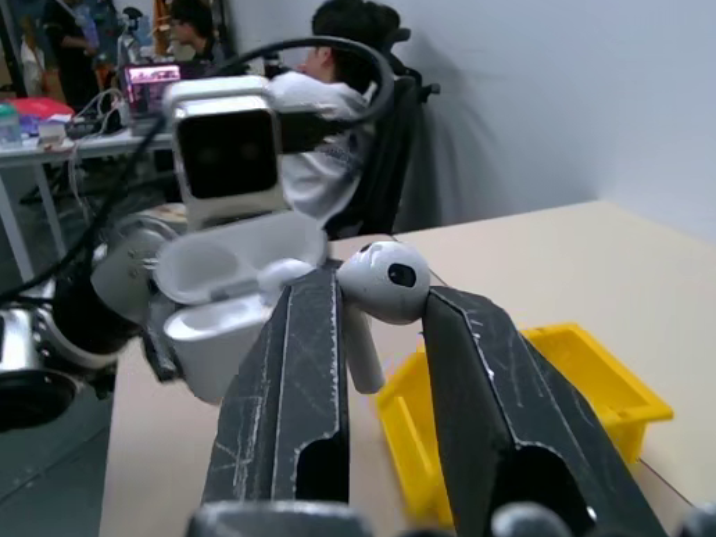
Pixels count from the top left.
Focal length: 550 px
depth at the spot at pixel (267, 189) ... 9.6 in.
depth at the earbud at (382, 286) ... 3.8 in.
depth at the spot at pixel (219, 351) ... 6.2 in.
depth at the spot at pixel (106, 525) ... 14.3 in.
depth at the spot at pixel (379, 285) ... 3.8 in.
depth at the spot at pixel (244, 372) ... 2.7 in.
